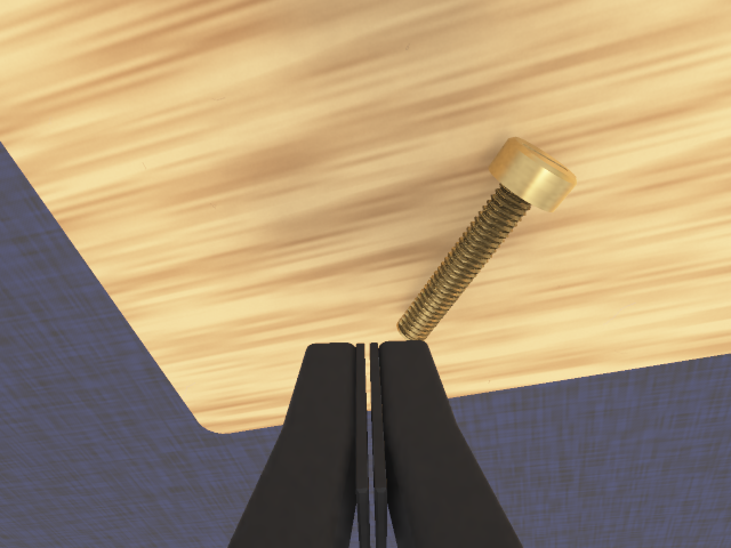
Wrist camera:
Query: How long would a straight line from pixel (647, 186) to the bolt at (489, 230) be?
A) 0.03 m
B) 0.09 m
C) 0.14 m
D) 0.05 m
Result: D)
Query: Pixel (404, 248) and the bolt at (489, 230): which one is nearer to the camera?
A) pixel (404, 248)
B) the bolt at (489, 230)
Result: B)
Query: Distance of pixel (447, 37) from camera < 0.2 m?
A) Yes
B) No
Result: A)
